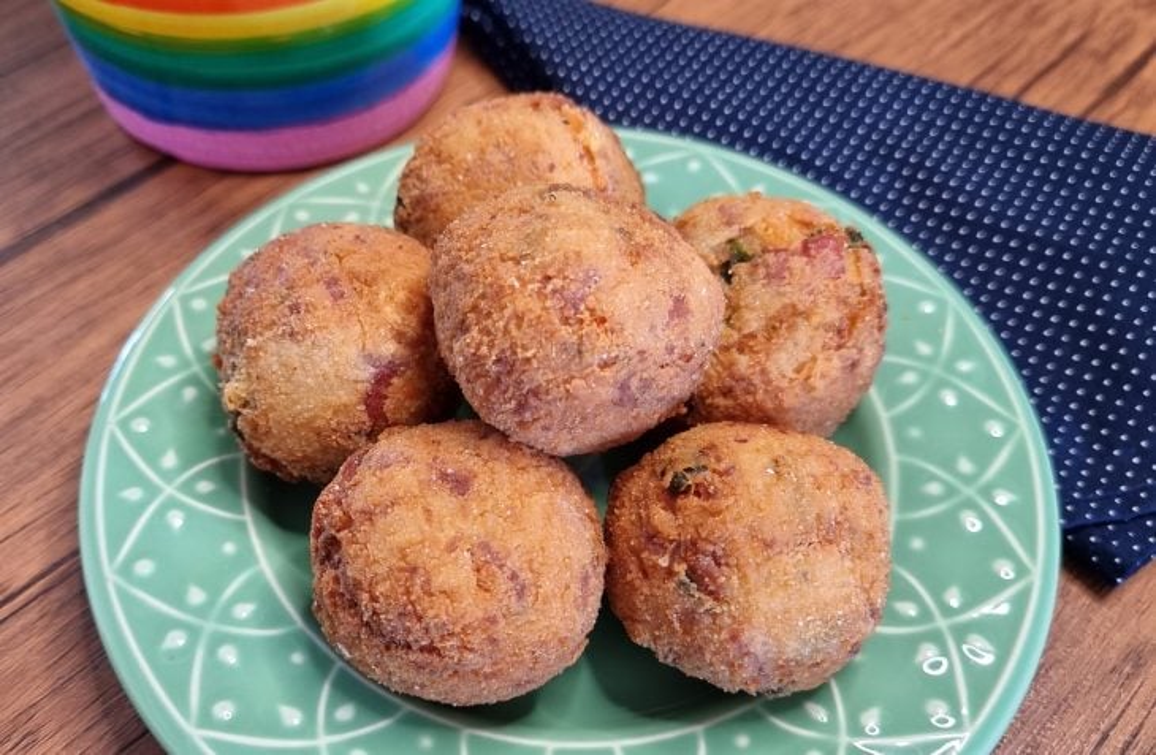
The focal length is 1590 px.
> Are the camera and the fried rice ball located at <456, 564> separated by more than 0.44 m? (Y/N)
N
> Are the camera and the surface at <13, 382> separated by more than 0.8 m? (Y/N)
N
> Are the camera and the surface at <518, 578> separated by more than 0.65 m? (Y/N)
N
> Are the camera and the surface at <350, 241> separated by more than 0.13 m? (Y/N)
Y
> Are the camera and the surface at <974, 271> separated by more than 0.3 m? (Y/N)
Y
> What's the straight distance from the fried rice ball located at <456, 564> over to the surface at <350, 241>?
Best guess: 2.9 in.
